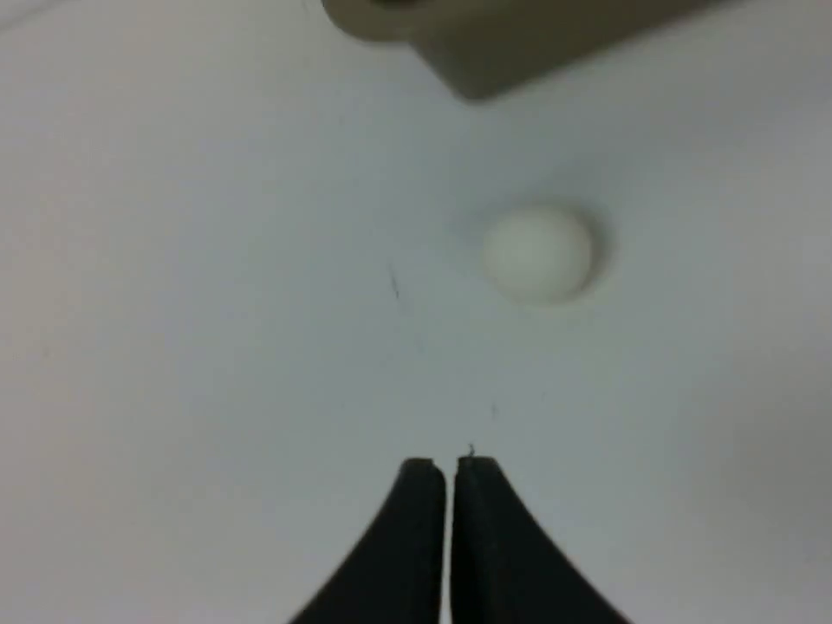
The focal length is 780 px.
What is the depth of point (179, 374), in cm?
33.4
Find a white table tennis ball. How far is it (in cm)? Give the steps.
Location: (537, 252)
Opposite edges: (484, 255), (594, 255)
Span in pixels = 594 - 484 = 110 px
True span ≈ 4.5 cm
Depth = focal length · true span / span in pixels = 780 · 4.5 / 110 = 31.9 cm
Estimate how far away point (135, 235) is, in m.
0.371
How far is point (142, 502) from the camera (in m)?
0.314
